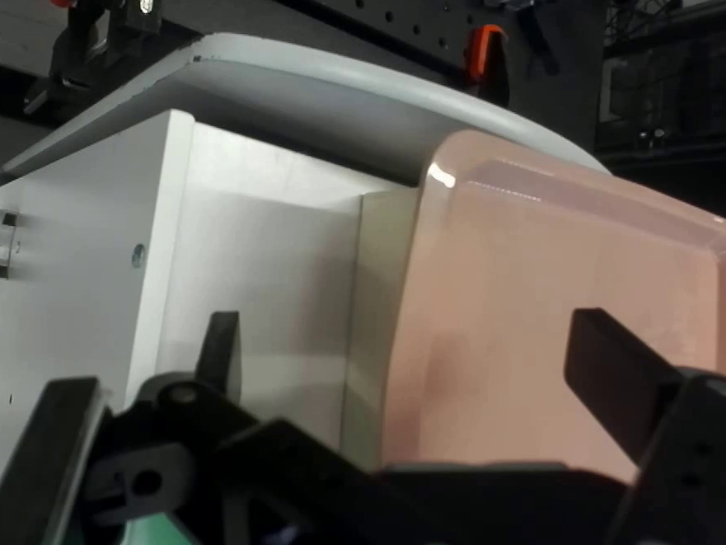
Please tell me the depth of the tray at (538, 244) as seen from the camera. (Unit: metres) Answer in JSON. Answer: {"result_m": 0.211}
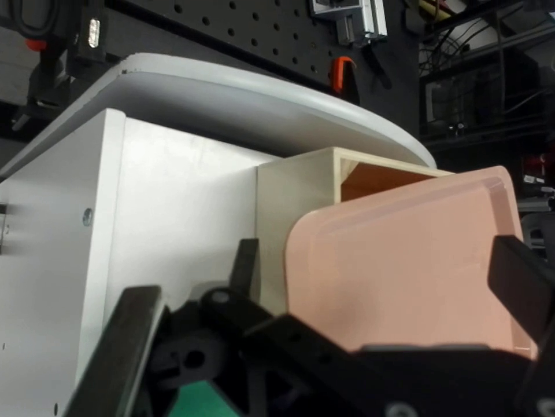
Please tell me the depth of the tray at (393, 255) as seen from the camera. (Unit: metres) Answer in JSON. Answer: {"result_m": 0.215}
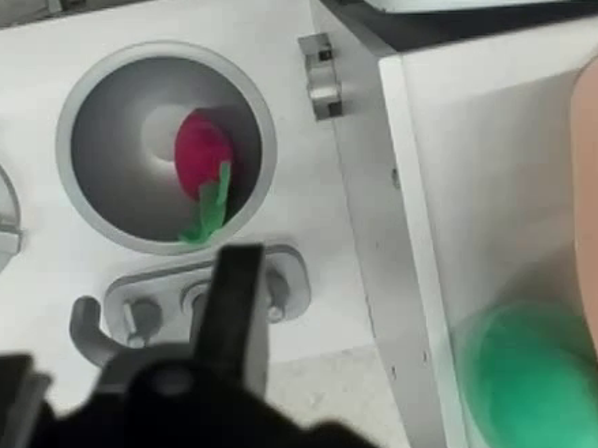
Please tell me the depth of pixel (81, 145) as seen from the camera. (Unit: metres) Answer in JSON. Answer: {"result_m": 0.771}
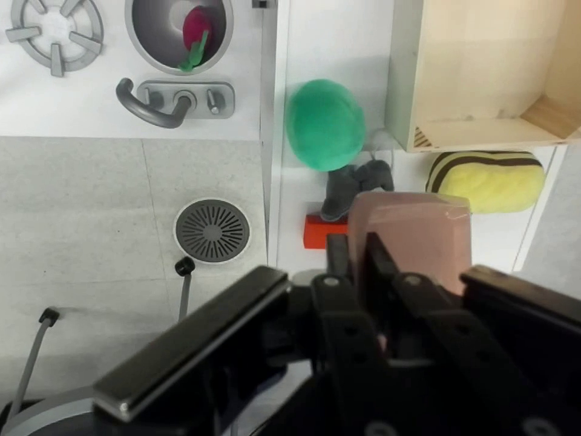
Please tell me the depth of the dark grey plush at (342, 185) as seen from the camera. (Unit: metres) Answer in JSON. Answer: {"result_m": 0.376}
